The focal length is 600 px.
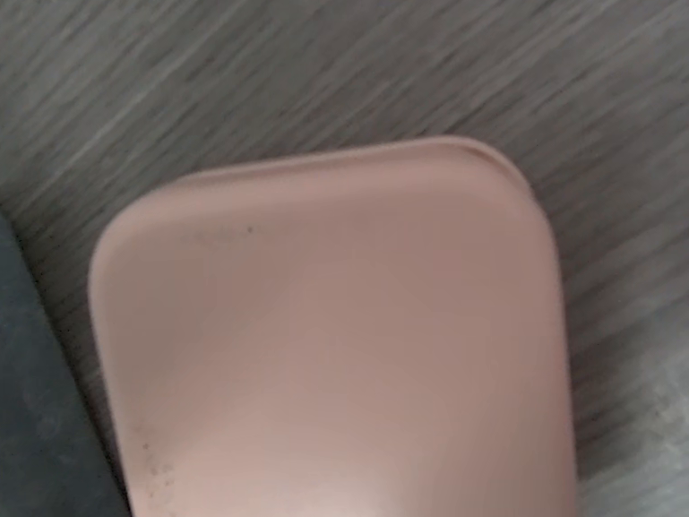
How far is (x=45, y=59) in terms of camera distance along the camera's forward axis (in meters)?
0.112

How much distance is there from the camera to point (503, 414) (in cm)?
8.2

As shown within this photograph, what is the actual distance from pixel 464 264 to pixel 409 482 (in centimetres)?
3.0

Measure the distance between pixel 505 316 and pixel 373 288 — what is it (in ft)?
0.057

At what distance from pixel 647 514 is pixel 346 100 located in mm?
87

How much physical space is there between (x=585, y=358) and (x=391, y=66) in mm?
58

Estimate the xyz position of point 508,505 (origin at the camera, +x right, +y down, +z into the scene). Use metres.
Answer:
(0.022, 0.031, 0.085)

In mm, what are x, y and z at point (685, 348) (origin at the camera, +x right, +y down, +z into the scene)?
(56, 13, 104)

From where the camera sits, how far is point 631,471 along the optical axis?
0.111 metres

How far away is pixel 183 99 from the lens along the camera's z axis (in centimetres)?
10.9

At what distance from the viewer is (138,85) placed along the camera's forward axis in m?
0.110

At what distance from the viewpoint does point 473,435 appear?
0.272 feet

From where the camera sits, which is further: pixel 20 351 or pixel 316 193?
pixel 20 351

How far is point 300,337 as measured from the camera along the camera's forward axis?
83 millimetres

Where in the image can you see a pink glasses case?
(325, 386)

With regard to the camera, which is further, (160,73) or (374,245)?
(160,73)

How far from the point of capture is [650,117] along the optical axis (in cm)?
9.6
